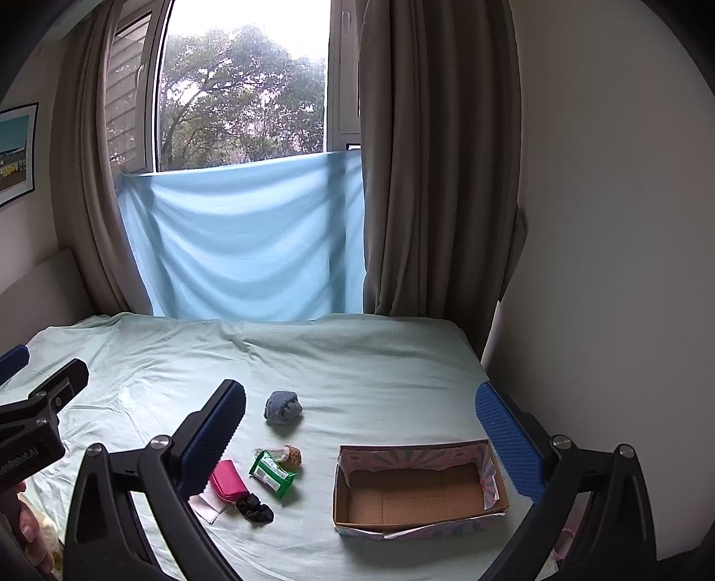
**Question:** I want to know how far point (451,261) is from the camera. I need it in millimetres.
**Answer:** 988 mm

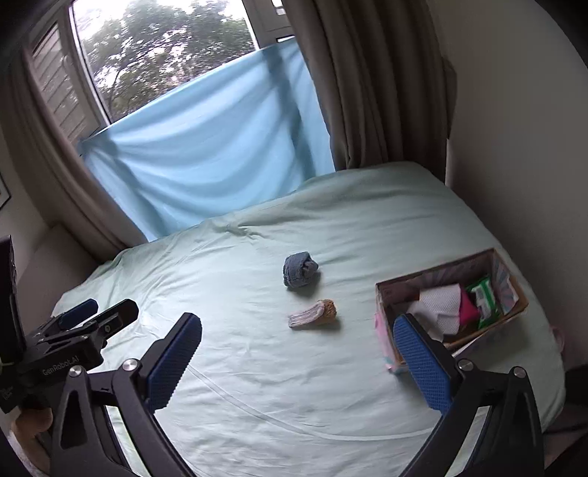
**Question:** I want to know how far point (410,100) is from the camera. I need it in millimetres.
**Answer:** 720 mm

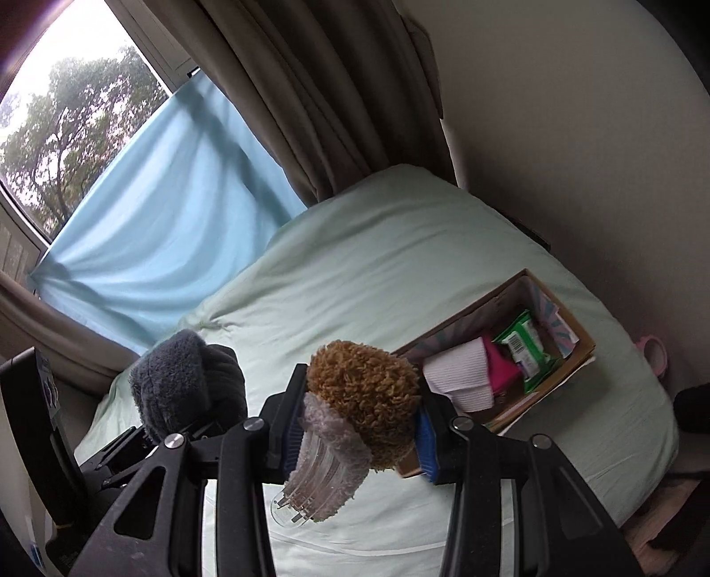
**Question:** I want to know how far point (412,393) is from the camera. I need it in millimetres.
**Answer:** 97 mm

